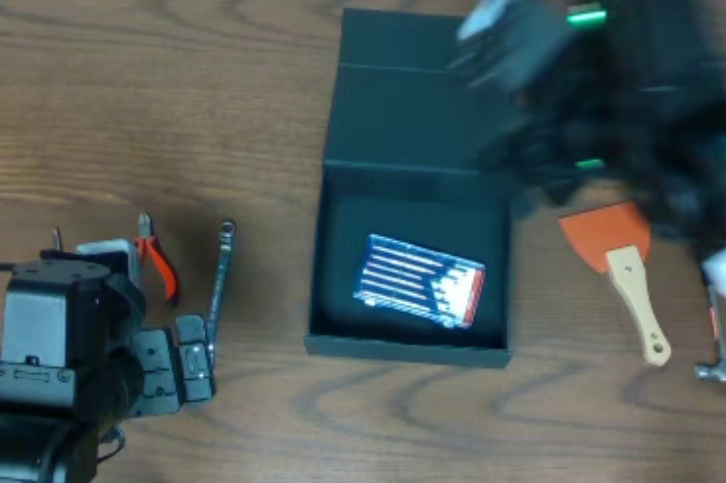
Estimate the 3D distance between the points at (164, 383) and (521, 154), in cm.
30.3
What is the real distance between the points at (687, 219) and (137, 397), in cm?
40.9
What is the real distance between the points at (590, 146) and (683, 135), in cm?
10.9
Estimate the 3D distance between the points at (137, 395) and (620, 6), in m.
0.420
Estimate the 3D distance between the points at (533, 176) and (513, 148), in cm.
2.5
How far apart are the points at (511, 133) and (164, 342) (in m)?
0.287
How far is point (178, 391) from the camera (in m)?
0.665
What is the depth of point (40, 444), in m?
0.484
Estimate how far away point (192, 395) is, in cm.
67.8
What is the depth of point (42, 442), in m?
0.484
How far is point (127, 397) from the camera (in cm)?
62.5
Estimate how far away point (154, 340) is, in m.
0.651
